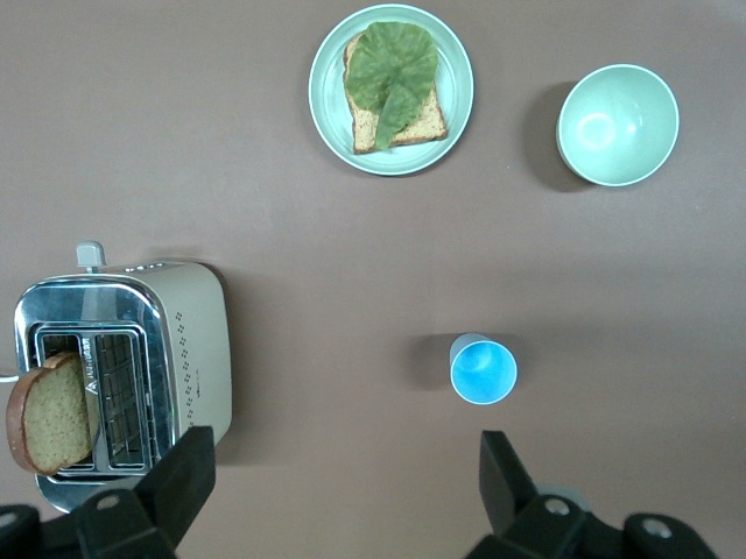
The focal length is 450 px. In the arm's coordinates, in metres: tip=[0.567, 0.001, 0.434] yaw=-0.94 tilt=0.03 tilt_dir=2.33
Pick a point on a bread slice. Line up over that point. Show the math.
Bread slice: pixel (44, 414)
Spot straight below the gripper: (380, 300)
Offset right in the image ≈ -0.308 m
Offset up in the image ≈ -0.076 m
Image right, in the arm's axes = (cos(yaw), sin(yaw)) = (cos(-0.94), sin(-0.94)) = (0.590, -0.808)
Image up, in the arm's axes = (-sin(yaw), cos(yaw)) = (0.808, 0.590)
Move = offset right · image right + offset up · image up = -0.308 · (0.590, -0.808) + (-0.076) · (0.808, 0.590) = (-0.243, 0.204) m
Goal = tip + move = (0.567, 0.001) + (-0.243, 0.204) = (0.324, 0.205) m
Distance to move = √((-0.243)² + 0.204²) = 0.317 m
Lined up before moving (within 0.02 m)? 0.317 ≥ 0.02, so no
